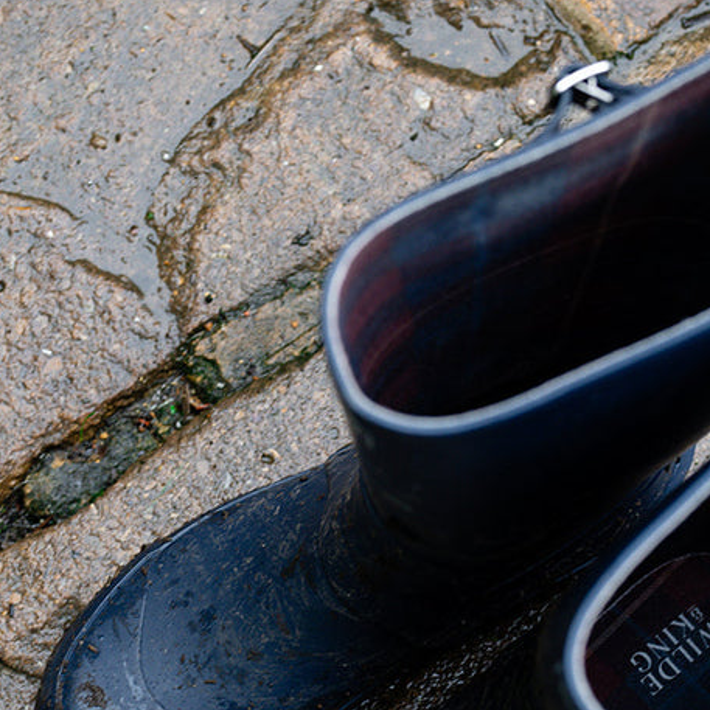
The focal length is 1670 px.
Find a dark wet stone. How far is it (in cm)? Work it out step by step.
Pixel: (84, 468)
Edges: (25, 504), (149, 431)
Span in pixels = √((149 - 25)² + (504 - 431)²) = 144 px
Physical span ≈ 5.7 cm
Depth = focal length × physical span / span in pixels = 1670 × 5.7 / 144 = 66.1 cm
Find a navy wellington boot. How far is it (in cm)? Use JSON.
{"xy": [496, 400], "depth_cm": 55.1}
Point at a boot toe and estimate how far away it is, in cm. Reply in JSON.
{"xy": [201, 654], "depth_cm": 58.7}
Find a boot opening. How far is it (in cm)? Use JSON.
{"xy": [622, 230], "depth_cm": 51.3}
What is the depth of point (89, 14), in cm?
71.0
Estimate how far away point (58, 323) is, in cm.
67.1
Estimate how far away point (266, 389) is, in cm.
66.6
